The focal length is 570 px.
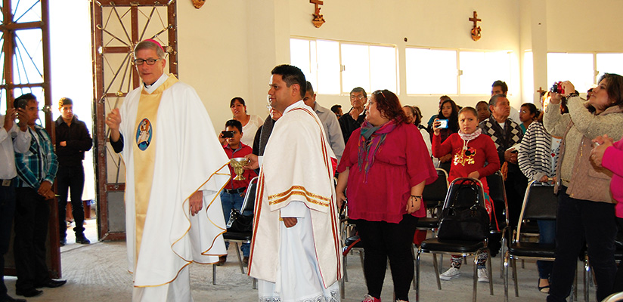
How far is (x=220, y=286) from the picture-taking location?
17.0 ft

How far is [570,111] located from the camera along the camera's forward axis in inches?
145

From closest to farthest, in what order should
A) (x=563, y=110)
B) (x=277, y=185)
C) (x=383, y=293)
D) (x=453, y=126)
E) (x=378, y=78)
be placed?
1. (x=277, y=185)
2. (x=563, y=110)
3. (x=383, y=293)
4. (x=453, y=126)
5. (x=378, y=78)

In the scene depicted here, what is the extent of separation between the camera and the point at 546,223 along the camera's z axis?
15.5 ft

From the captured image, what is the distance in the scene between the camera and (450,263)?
5.88m

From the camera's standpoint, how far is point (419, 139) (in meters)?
4.03

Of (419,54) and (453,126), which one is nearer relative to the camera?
(453,126)

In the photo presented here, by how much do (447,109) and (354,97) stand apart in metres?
1.37

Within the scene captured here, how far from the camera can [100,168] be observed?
763 centimetres

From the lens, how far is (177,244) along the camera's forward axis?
363 centimetres

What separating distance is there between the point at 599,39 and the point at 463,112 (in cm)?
1010

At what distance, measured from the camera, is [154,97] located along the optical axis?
3846 mm

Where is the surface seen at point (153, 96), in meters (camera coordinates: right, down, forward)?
(-1.07, -0.37, 3.85)

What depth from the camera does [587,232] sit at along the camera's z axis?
370cm

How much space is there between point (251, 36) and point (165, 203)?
6.56 metres

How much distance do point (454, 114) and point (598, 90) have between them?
11.8ft

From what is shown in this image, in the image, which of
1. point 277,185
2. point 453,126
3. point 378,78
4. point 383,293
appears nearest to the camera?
point 277,185

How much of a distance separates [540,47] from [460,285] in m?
9.82

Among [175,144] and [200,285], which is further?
[200,285]

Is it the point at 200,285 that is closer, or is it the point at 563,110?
the point at 563,110

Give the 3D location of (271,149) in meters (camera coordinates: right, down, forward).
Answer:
(-0.24, -0.01, 3.46)

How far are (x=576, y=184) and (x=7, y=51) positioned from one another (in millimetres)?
5119

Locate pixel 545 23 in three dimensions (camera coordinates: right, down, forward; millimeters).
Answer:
(5433, -2958, 13289)
